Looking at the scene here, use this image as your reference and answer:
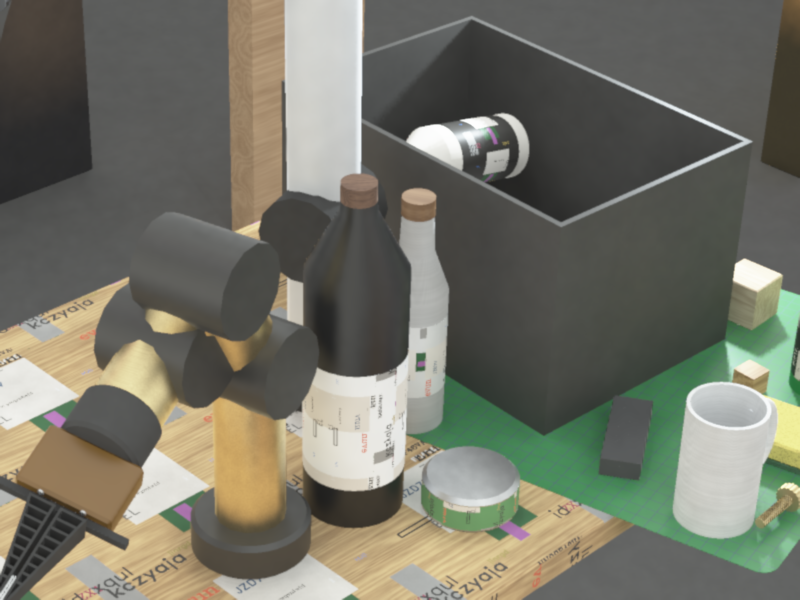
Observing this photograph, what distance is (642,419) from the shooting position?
1.756 m

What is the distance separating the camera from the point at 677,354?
1864 millimetres

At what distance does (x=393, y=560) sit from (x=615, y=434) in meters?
0.258

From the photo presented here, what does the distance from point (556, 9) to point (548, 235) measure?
11.419 ft

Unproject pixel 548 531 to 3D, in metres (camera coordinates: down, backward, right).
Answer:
(0.198, -1.643, 0.127)

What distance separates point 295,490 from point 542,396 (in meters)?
0.259

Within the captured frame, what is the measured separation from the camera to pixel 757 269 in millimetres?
1941

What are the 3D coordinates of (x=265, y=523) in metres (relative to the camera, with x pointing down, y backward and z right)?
(0.183, -1.572, -0.110)

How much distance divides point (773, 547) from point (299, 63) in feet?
1.890

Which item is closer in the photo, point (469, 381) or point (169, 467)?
point (169, 467)

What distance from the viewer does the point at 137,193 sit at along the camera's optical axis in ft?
13.524

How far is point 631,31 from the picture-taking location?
494.9cm

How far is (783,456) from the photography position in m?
1.721

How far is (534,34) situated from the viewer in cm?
491.4

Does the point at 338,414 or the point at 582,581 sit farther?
the point at 582,581

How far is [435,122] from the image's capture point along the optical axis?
205.8 cm

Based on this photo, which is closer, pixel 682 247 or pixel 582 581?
pixel 682 247
